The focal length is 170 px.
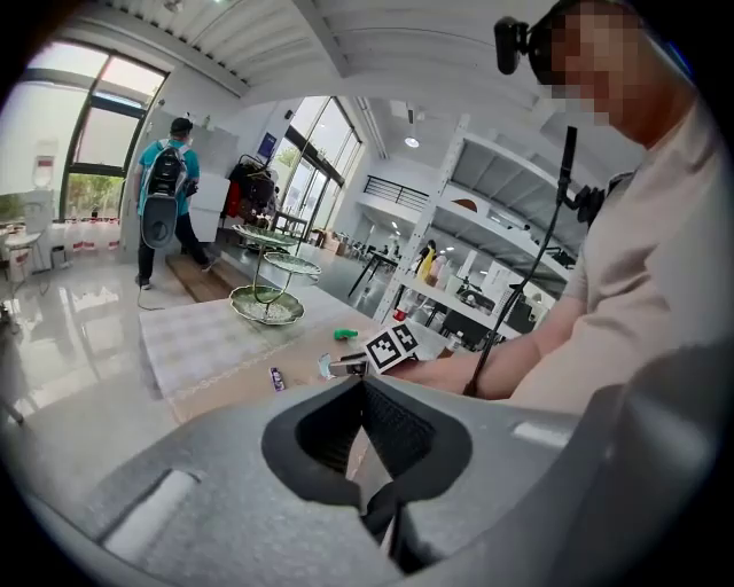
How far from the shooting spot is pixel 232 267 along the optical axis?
1.988 m

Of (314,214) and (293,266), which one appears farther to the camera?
(314,214)

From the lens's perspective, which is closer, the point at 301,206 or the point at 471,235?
the point at 471,235

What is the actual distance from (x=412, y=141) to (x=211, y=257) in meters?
6.464

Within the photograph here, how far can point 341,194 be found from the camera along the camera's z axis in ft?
18.767

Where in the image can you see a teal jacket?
(189, 164)

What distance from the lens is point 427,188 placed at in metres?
5.508

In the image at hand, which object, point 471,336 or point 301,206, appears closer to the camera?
point 471,336

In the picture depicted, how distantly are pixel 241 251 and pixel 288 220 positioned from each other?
129.1cm

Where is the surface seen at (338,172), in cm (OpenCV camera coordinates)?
(-83.3, -404.3, 525.3)

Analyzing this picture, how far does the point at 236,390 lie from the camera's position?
0.897 ft

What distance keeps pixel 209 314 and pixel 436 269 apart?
1.137m

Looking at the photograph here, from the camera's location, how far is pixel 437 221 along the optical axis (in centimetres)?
110.8

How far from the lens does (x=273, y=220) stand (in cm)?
344.2

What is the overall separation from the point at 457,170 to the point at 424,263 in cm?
74.3

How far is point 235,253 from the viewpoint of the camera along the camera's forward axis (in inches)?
86.89

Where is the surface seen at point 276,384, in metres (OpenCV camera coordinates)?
(-0.184, 0.201, 0.323)

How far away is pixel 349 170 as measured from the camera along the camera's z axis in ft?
18.220
